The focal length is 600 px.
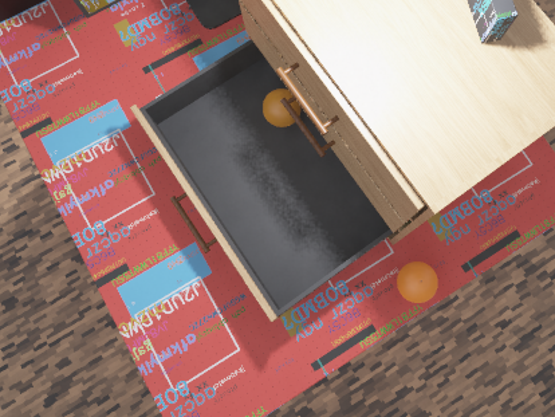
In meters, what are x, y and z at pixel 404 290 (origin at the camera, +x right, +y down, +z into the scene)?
(0.244, 0.156, 1.155)

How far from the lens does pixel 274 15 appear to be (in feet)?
2.865

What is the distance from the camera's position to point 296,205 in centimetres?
123.6

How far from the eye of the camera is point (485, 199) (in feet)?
4.035

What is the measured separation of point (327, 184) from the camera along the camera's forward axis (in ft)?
4.066

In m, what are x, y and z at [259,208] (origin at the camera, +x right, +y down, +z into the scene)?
(-0.034, -0.001, 1.239)

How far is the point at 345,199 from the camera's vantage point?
123.2cm

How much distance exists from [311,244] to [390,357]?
2.676 ft

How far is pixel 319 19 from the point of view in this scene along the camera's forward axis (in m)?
0.854

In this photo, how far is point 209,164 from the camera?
1260 millimetres

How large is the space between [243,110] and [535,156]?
633 mm

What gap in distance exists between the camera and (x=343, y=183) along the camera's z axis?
1.238 m

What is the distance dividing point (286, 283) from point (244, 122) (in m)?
0.344
